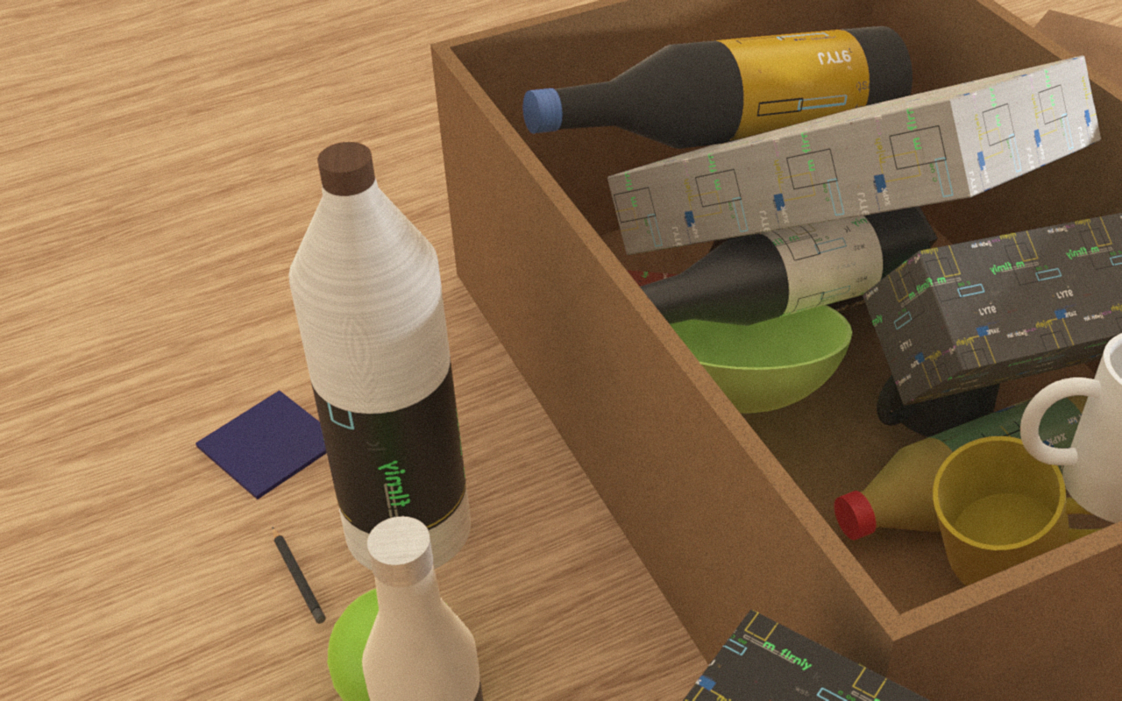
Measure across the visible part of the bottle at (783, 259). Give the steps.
Real size ≈ 5.7 cm
Edges: (776, 230), (797, 311)
Size in pixels = sqrt((797 - 776)^2 + (311 - 230)^2) = 84 px
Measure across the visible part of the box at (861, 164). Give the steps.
Real size ≈ 32.6 cm
Edges: (619, 221), (1094, 110)
Size in pixels = sqrt((1094 - 619)^2 + (221 - 110)^2) = 488 px
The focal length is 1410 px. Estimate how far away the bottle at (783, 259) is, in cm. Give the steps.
Distance from the camera = focal length * real size / size in pixels = 1410 * 5.7 / 84 = 95.7 cm
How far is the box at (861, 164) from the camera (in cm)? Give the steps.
Distance from the camera = focal length * real size / size in pixels = 1410 * 32.6 / 488 = 94.2 cm
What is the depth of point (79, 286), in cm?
120.5
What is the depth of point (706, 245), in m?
1.206
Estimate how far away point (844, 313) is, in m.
1.134
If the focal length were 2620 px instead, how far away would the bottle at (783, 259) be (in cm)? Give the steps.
Distance from the camera = focal length * real size / size in pixels = 2620 * 5.7 / 84 = 177.8 cm
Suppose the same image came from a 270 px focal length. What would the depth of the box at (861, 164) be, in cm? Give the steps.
Distance from the camera = focal length * real size / size in pixels = 270 * 32.6 / 488 = 18.0 cm
